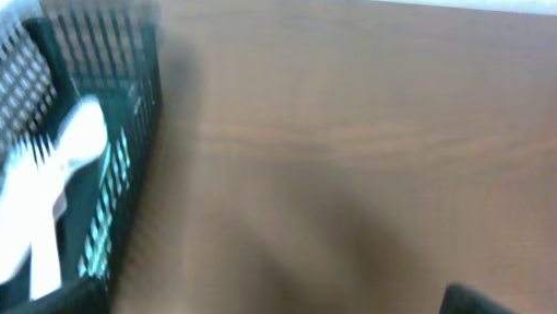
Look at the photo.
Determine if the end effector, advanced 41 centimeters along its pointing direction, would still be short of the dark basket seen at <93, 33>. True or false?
false
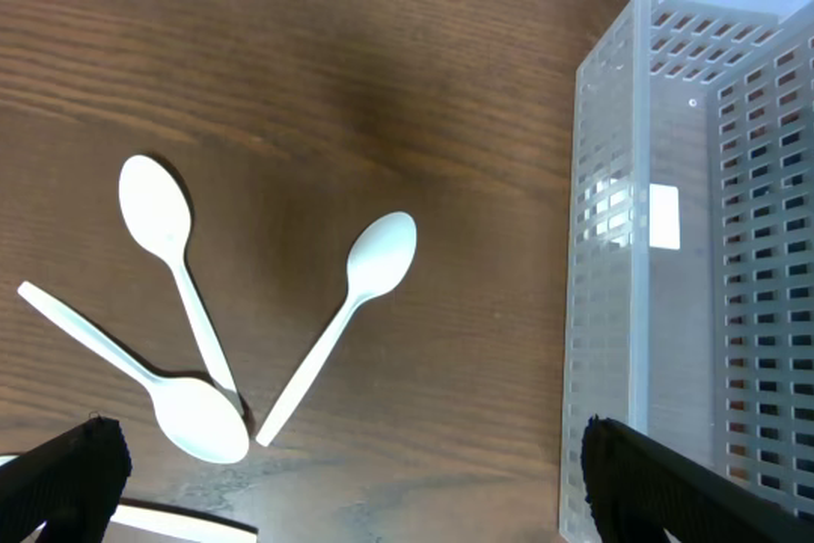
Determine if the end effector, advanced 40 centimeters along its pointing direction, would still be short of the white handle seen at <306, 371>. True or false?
false
